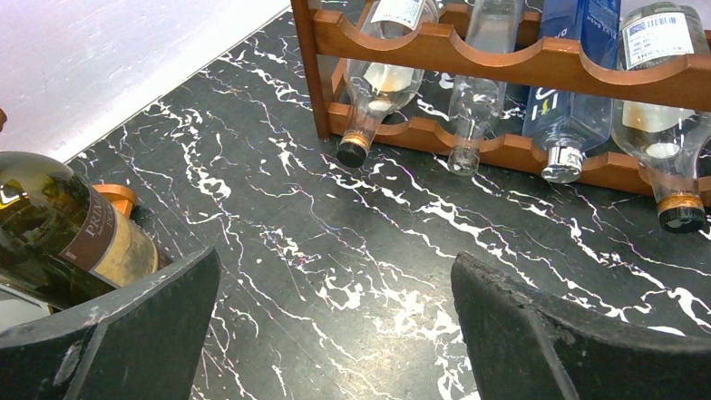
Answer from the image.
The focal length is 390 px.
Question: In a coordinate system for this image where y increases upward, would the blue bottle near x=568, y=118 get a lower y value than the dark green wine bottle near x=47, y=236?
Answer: no

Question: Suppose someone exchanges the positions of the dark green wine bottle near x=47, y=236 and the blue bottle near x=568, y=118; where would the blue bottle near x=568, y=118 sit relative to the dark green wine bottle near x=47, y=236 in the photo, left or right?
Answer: left

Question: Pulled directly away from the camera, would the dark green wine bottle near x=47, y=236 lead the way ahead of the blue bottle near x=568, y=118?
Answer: no

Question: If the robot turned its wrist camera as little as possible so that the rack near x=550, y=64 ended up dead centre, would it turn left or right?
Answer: right

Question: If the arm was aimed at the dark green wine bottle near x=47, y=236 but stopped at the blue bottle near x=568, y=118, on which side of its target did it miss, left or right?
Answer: right

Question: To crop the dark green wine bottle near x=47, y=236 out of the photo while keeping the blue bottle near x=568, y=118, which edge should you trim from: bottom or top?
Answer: bottom

